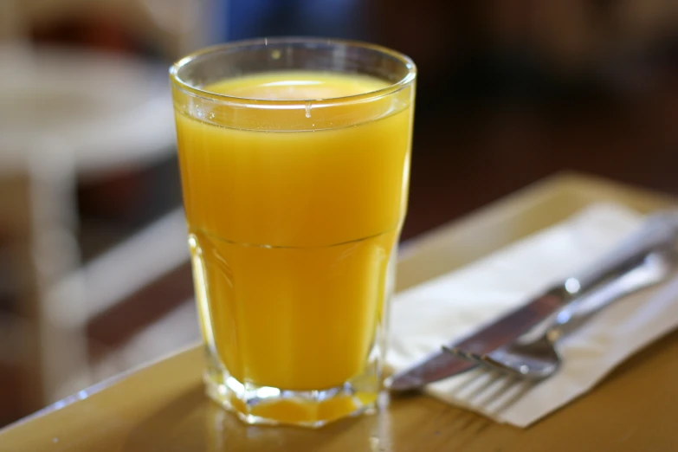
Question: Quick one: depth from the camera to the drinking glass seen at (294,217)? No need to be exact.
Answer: 41 cm

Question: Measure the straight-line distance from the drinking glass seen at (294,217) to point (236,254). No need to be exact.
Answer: 3 cm

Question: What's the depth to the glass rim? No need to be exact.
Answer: 40 cm

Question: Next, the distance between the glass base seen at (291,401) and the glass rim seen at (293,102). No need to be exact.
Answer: 11 cm

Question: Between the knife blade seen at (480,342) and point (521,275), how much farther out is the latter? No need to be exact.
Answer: 8 cm

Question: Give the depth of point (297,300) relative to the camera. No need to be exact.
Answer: 42 cm

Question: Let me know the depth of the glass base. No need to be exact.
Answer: 44 cm

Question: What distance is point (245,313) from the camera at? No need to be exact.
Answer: 43 cm

